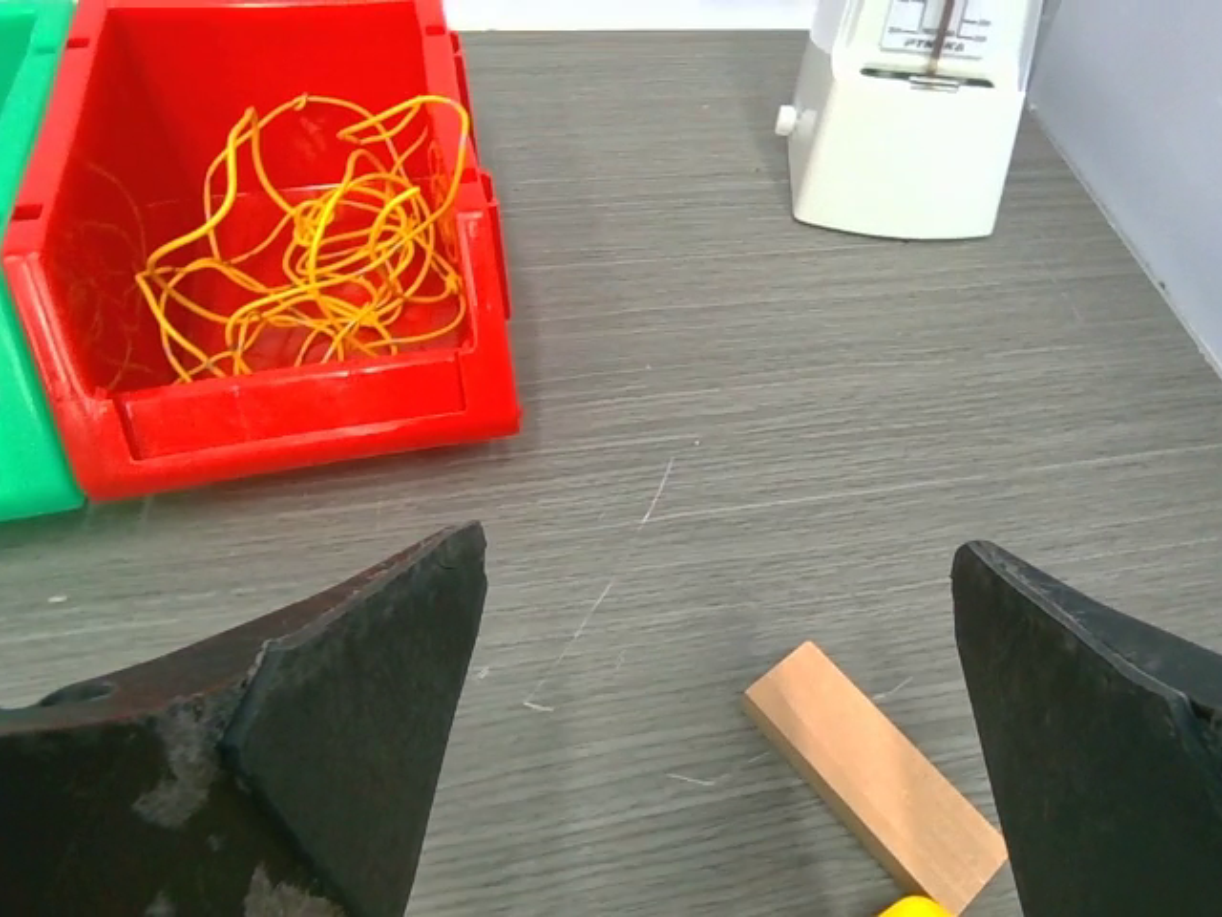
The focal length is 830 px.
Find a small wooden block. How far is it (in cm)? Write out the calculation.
Pixel: (930, 839)
Endpoints: (838, 816), (912, 744)
Span in the image = √((912 − 838)² + (816 − 744)²) = 103 px
True span ≈ 2.7 cm
Depth = focal length × true span ÷ span in the image = 830 × 2.7 ÷ 103 = 21.8 cm
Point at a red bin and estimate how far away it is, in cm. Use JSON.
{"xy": [170, 62], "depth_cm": 29.7}
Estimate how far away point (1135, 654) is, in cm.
9.0
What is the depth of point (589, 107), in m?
0.415
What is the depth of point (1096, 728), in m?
0.092
